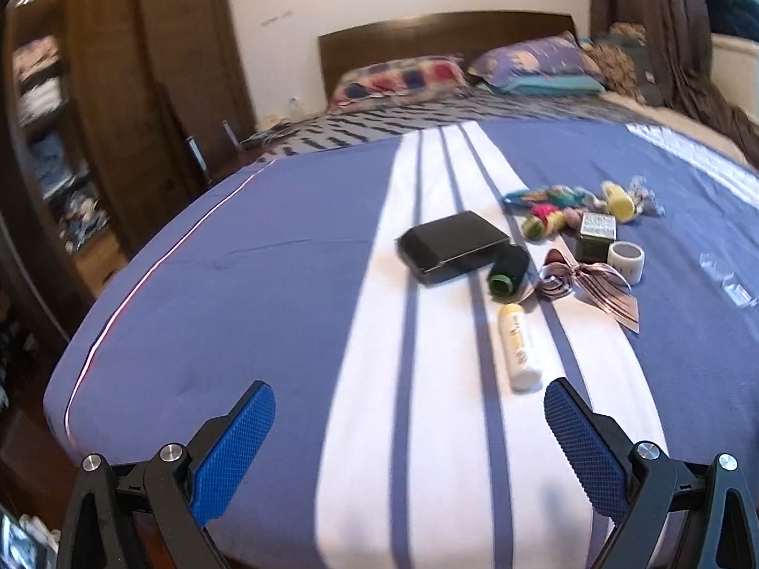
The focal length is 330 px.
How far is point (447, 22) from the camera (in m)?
1.36
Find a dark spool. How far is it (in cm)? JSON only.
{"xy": [508, 271], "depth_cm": 24.9}
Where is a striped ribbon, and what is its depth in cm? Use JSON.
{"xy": [589, 279], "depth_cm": 22.6}
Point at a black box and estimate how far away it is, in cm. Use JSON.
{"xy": [452, 247], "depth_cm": 28.9}
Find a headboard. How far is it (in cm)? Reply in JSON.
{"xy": [444, 33], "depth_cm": 140.2}
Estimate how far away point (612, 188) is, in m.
0.34
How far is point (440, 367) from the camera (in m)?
0.21
